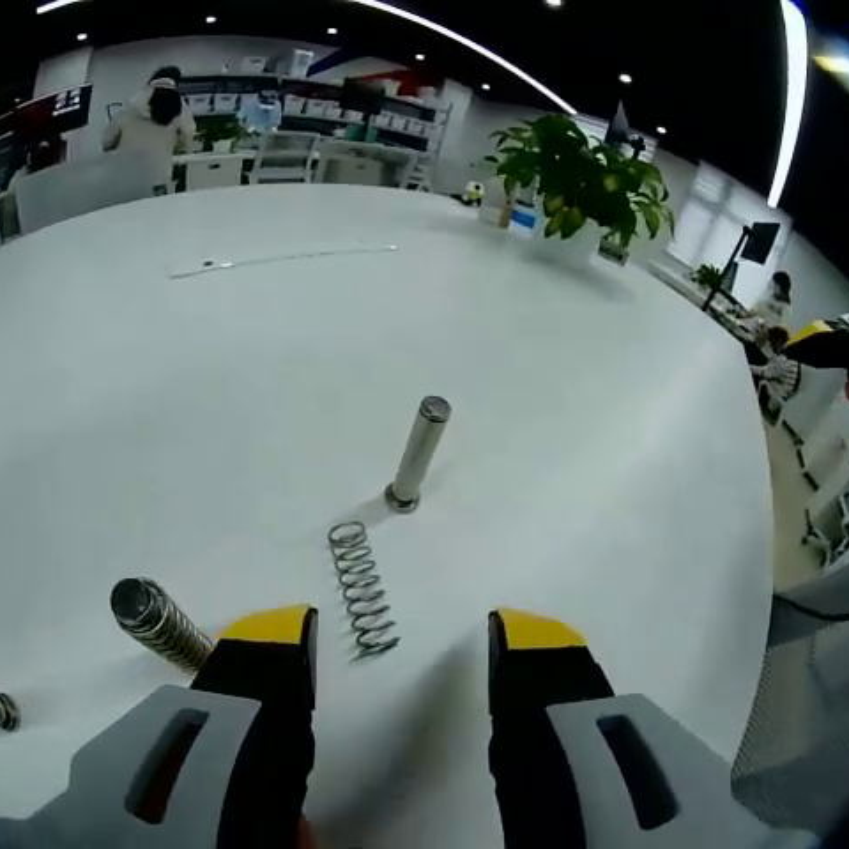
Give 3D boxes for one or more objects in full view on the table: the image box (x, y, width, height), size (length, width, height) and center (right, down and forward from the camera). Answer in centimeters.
thin metal rod: [386, 396, 65, 117]; [1.5, 0.9, 5.7]; [-0.4, 1.5, 15.3] cm

